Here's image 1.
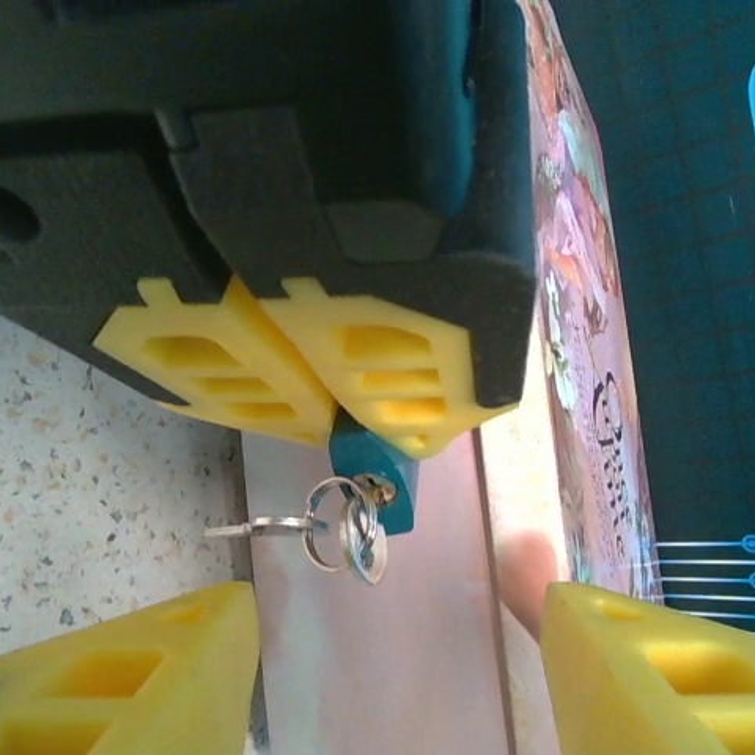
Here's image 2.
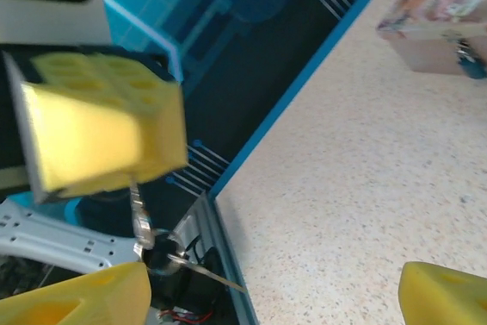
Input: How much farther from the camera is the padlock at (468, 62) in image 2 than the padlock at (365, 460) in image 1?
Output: 10.3 inches
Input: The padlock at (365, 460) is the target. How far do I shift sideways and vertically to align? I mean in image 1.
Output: left by 0.2 inches, up by 0.6 inches
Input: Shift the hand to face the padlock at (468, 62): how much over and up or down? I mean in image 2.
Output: right by 8.4 inches, up by 0.0 inches
